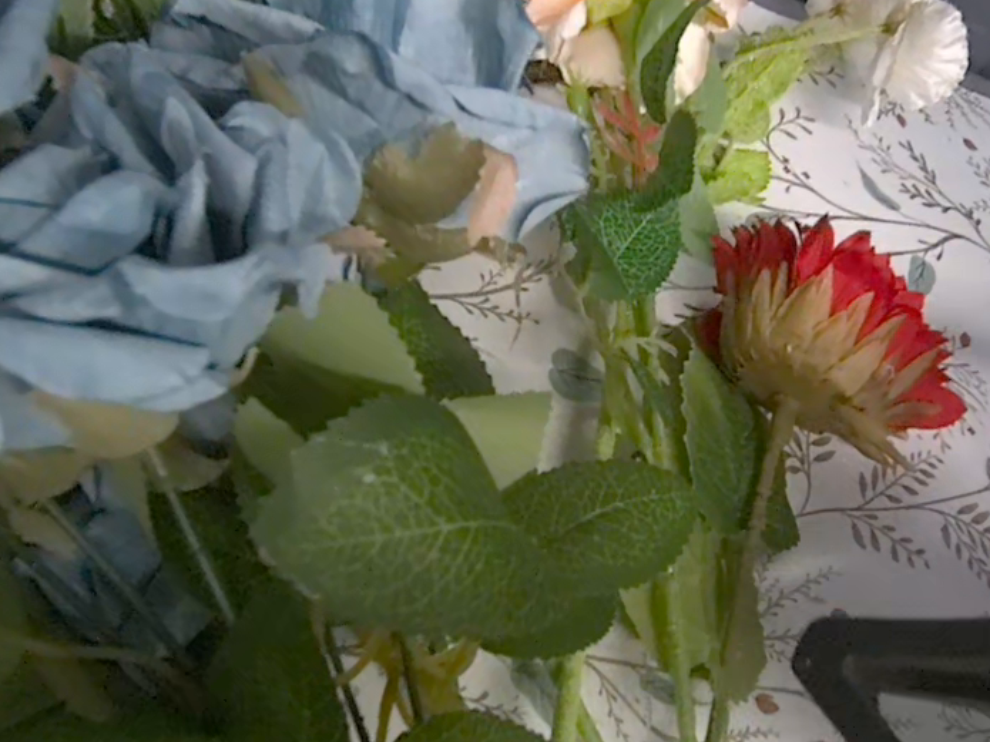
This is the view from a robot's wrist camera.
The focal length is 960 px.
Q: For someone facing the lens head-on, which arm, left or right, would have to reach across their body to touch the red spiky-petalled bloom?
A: Right.
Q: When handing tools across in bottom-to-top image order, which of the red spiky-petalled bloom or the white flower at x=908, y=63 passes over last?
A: The white flower.
